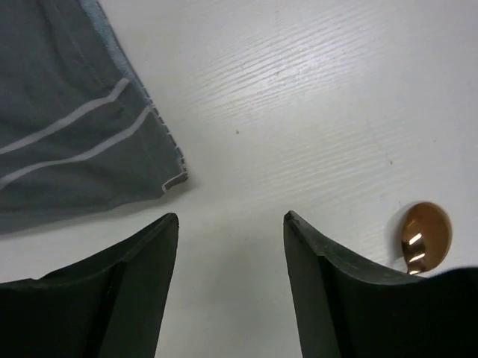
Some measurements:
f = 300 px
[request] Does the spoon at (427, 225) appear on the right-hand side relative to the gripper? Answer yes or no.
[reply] Yes
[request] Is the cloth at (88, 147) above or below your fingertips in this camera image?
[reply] Above
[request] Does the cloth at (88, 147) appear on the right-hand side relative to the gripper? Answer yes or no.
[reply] No
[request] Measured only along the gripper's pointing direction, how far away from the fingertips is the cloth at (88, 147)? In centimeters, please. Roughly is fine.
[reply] 10 centimeters
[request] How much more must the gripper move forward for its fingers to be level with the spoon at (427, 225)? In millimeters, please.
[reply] 39 millimeters
